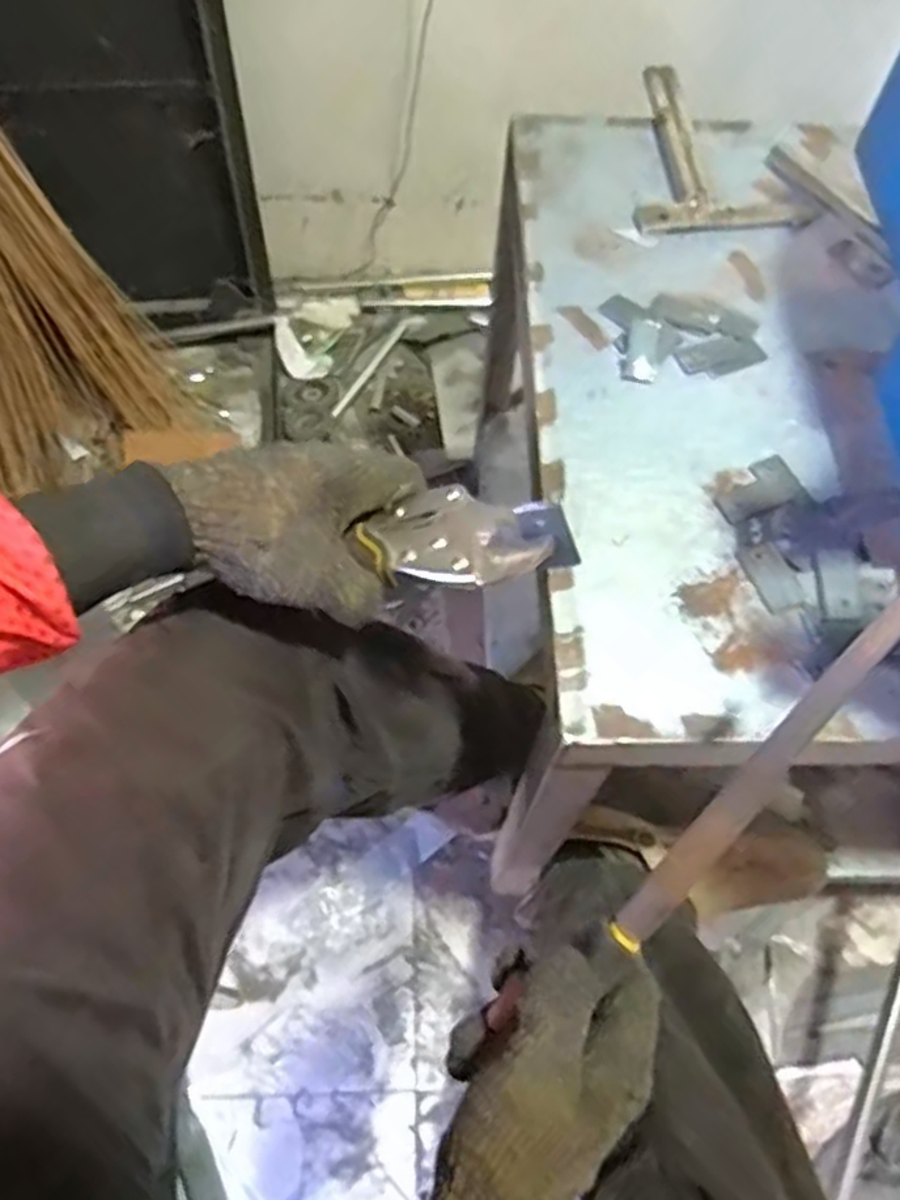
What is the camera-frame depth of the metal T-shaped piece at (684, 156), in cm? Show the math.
Opposite edges: (633, 213), (815, 213)
True size across the line of sight ≈ 16.1 cm
Size in pixels = 815 - 633 = 182 px
Focal length ≈ 850 px
Depth = focal length · true size / size in pixels = 850 · 16.1 / 182 = 75.2 cm
